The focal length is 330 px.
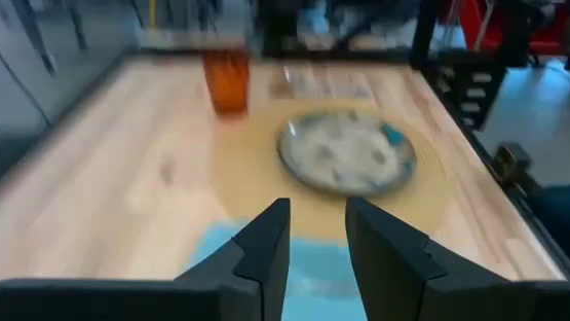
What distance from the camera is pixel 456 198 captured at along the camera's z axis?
48.8 centimetres

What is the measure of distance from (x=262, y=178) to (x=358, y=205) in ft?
1.335

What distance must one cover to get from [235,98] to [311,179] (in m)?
0.226

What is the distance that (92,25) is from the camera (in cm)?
337.8

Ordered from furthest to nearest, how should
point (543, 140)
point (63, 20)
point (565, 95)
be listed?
point (63, 20), point (565, 95), point (543, 140)

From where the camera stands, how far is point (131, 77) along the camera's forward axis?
75.0 centimetres

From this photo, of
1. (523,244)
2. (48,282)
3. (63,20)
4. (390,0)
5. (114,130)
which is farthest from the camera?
(63,20)

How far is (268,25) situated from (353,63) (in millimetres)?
247

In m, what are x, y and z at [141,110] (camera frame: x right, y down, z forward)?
(-0.276, -0.096, 0.640)

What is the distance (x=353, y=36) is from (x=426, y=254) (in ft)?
2.693

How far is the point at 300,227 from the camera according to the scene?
1.410 ft

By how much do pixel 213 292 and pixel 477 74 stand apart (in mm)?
964

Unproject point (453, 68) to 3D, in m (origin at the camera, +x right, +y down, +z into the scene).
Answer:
(0.428, -0.233, 0.828)

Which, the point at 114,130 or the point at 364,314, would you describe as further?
the point at 114,130

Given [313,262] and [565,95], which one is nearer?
[313,262]

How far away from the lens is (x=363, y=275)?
0.301 feet

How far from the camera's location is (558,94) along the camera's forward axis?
2.352 metres

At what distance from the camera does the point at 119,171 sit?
1.649ft

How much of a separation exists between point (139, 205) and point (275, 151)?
0.221 m

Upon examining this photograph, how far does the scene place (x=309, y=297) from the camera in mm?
336

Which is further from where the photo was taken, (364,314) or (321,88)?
(321,88)

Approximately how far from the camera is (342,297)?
0.335 metres

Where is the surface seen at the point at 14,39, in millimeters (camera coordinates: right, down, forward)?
(-2414, -1079, 2974)
